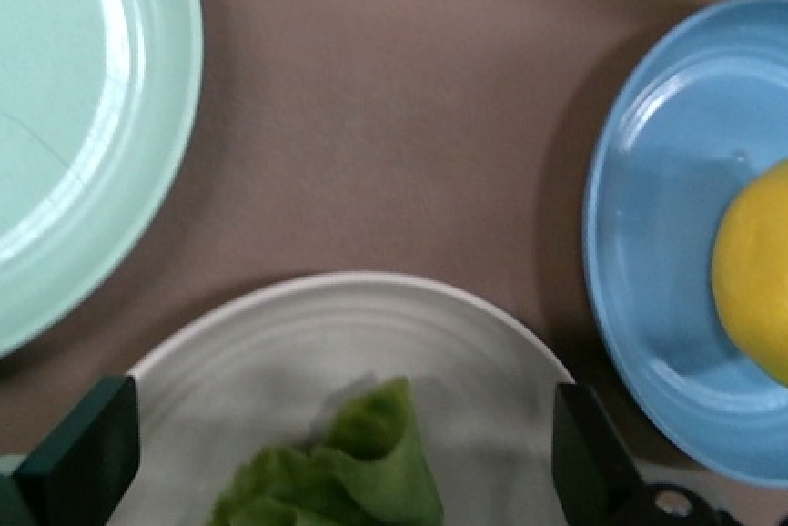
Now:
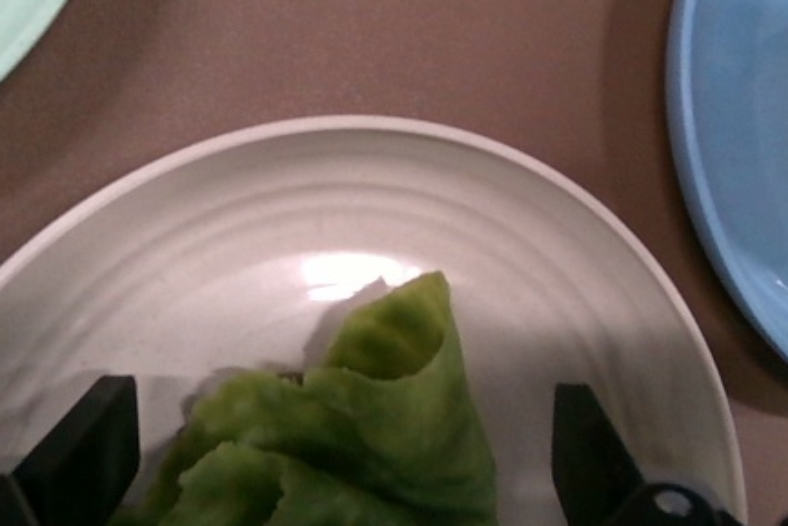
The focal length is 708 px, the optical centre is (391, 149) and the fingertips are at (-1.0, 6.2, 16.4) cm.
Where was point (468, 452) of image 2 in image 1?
[422, 503]
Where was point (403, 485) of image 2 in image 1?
[377, 524]
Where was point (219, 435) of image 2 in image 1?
[253, 490]
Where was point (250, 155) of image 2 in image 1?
[276, 300]
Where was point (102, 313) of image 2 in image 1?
[174, 402]
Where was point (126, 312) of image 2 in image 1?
[190, 400]
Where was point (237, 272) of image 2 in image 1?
[265, 369]
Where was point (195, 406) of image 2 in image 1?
[237, 469]
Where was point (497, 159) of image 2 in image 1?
[449, 297]
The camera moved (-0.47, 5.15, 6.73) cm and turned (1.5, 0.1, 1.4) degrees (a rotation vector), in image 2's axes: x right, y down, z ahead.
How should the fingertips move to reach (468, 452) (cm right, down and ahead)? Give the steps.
Match in image 1: (422, 503)
Lens distortion: small
Without the rotation = (422, 503) rotated by (-1.5, -0.1, -1.4) degrees = (430, 526)
Disparity in y = 526 - 452 = 74 px
Pixels from centre = 526 - 149 = 377 px
Depth = (focal length * move down - pixels from centre * move ahead) / disparity = (708 * 5.15 - 377 * 6.73) / 74 = (3646.2 - 2537.21) / 74 = 1108.99 / 74 = 15.0 cm
Right of the camera = (x - centre x) * depth / focal length = (468 - 391) * 15.0 / 708 = 1.6 cm
Down from the camera = (y - centre y) * depth / focal length = (452 - 149) * 15.0 / 708 = 6.4 cm
Offset = (right, down, depth) - fingertips = (1.6, 6.4, 15.0) - (-1.0, 6.2, 16.4) = (2.6, 0.2, -1.4) cm
If I closed now, would that point be between the fingertips? maybe
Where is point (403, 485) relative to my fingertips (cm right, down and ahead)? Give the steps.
Match in image 1: (377, 524)
Lens distortion: small
Without the rotation = (377, 524) rotated by (-1.5, -0.1, -1.4) degrees = (385, 548)
Disparity in y = 548 - 485 = 63 px
Pixels from centre = 548 - 149 = 399 px
Depth = (focal length * move down - pixels from centre * move ahead) / disparity = (708 * 5.15 - 399 * 6.73) / 63 = (3646.2 - 2685.27) / 63 = 960.93 / 63 = 15.3 cm
Right of the camera = (x - centre x) * depth / focal length = (403 - 391) * 15.3 / 708 = 0.3 cm
Down from the camera = (y - centre y) * depth / focal length = (485 - 149) * 15.3 / 708 = 7.3 cm
Offset = (right, down, depth) - fingertips = (0.3, 7.3, 15.3) - (-1.0, 6.2, 16.4) = (1.3, 1.1, -1.1) cm
If I closed now, would that point be between the fingertips? yes
